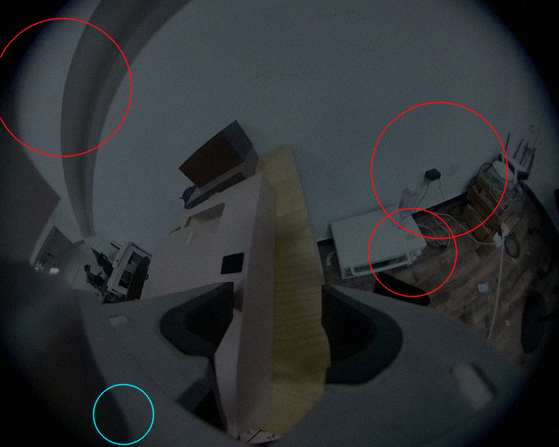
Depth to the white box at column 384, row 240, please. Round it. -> About 52 cm.
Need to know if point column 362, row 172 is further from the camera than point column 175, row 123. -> Yes.
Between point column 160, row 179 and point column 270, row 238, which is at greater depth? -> Point column 160, row 179.
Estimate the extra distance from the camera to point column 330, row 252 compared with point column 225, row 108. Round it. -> About 61 cm.
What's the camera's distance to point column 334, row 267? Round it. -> About 85 cm.
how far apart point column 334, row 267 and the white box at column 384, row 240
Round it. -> About 42 cm.
